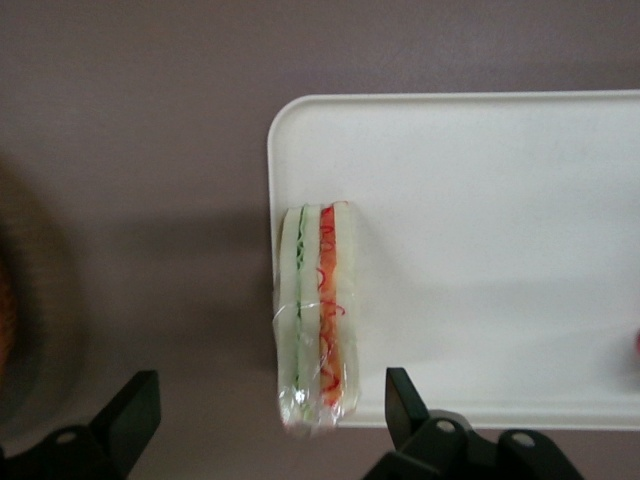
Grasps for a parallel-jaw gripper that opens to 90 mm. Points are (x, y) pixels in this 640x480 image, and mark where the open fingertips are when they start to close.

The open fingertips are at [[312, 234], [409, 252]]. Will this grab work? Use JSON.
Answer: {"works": false, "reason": "slips"}

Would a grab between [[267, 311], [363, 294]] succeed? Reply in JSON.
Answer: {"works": true}

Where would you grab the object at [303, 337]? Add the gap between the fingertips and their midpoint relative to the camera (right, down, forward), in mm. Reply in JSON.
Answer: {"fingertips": [[260, 313], [371, 310]], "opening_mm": 72, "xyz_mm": [-5, 43, 250]}

